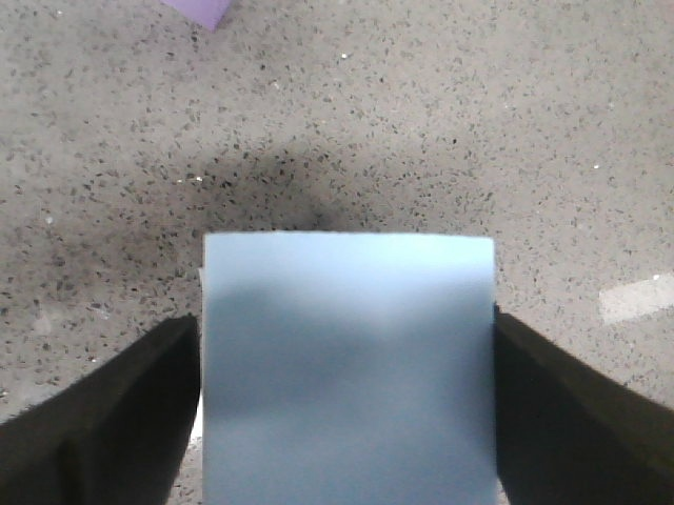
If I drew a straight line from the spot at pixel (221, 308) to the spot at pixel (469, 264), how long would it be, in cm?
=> 5.1 centimeters
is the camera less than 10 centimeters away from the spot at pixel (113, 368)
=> yes
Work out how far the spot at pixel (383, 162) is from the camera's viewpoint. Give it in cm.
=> 23.7 centimeters
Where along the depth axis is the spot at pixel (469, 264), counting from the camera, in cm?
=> 10.8 centimeters
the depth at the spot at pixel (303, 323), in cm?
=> 9.8 centimeters
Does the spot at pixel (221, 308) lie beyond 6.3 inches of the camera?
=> no
